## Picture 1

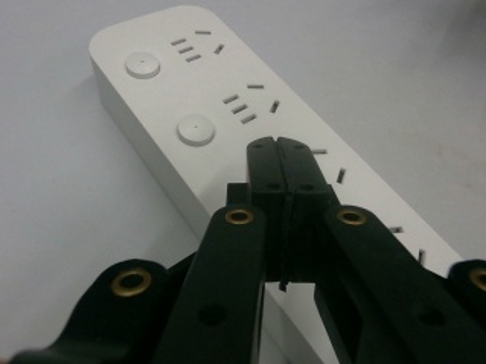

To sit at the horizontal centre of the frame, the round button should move right.
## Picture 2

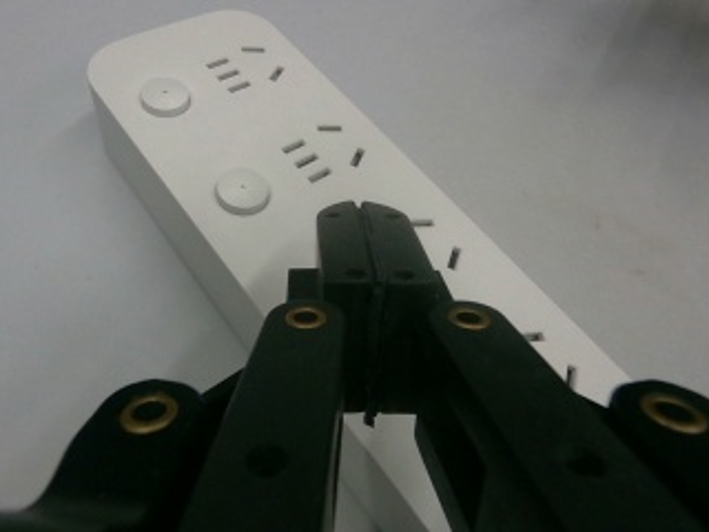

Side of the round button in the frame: left.
